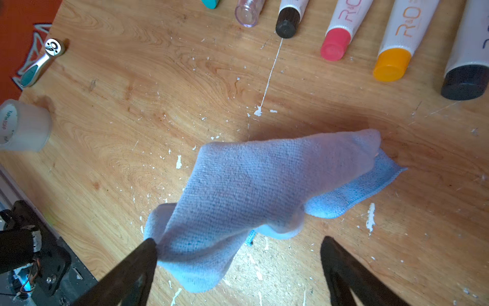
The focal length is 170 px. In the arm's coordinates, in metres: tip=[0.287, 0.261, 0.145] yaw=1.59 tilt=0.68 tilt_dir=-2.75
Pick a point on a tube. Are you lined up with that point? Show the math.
Tube: at (411, 14)
Going straight down, the gripper lands at: (248, 236)
Gap right in the picture ≈ 0.160 m
Gap up in the picture ≈ 0.197 m
Picture right, in the arm's axes = (cos(yaw), sin(yaw)) = (cos(1.59), sin(1.59)) = (-0.019, 1.000)
Picture up, in the arm's axes = (-sin(yaw), cos(yaw)) = (-1.000, -0.019)
Move = gap right × picture right + gap up × picture up = 0.160 × (-0.019, 1.000) + 0.197 × (-1.000, -0.019) = (-0.200, 0.156) m
New position = tip + move = (0.287, 0.261) + (-0.200, 0.156) = (0.087, 0.417) m
Length of the move = √((-0.200)² + 0.156²) = 0.254 m
Lined up (within 0.02 m)? 0.254 ≥ 0.02, so no
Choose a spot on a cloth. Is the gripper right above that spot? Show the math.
Cloth: at (304, 171)
Going straight down, the gripper lands at: (248, 236)
Gap right in the picture ≈ 0.038 m
Gap up in the picture ≈ 0.040 m
Picture right, in the arm's axes = (cos(yaw), sin(yaw)) = (cos(1.59), sin(1.59)) = (-0.019, 1.000)
Picture up, in the arm's axes = (-sin(yaw), cos(yaw)) = (-1.000, -0.019)
Move = gap right × picture right + gap up × picture up = 0.038 × (-0.019, 1.000) + 0.040 × (-1.000, -0.019) = (-0.041, 0.037) m
New position = tip + move = (0.287, 0.261) + (-0.041, 0.037) = (0.246, 0.298) m
Length of the move = √((-0.041)² + 0.037²) = 0.055 m
Lined up (within 0.02 m)? 0.055 ≥ 0.02, so no
